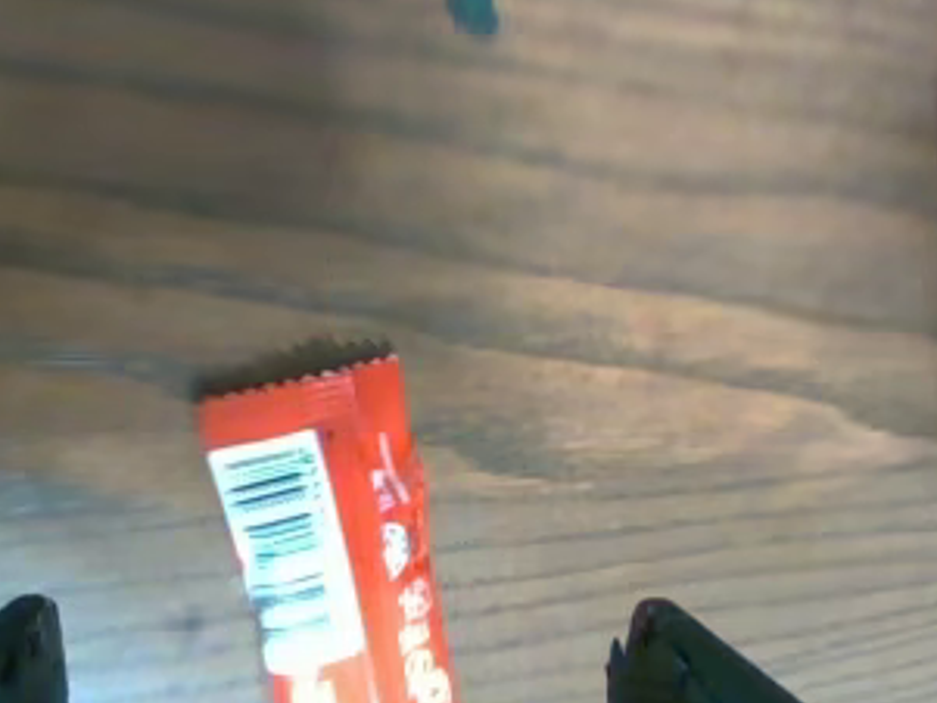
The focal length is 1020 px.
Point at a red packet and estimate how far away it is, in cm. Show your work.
Pixel: (319, 480)
Edge pixels: (264, 639), (437, 601)
Apparent span = sqrt((437 - 264)^2 + (639 - 601)^2) = 177 px
Actual span ≈ 2.8 cm
Distance from the camera = focal length * actual span / apparent span = 1020 * 2.8 / 177 = 16.1 cm
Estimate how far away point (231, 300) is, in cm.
15.5
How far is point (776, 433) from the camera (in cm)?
19.5
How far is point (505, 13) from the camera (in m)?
0.173
